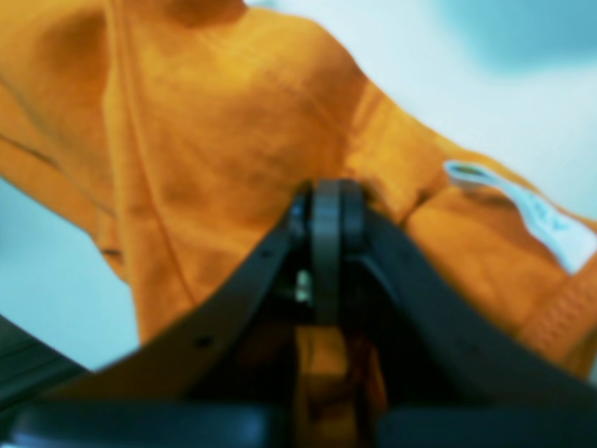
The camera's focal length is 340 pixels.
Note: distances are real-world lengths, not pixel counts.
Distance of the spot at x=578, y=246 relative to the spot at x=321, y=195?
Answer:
about 7 centimeters
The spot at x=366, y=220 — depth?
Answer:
about 9 centimeters
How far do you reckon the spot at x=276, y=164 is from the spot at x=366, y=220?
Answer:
about 4 centimeters
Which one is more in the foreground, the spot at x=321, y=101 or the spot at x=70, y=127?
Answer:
the spot at x=321, y=101
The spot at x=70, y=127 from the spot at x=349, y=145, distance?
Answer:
about 10 centimeters
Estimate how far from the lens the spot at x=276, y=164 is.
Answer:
about 11 centimeters
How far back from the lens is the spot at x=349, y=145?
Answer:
about 12 centimeters
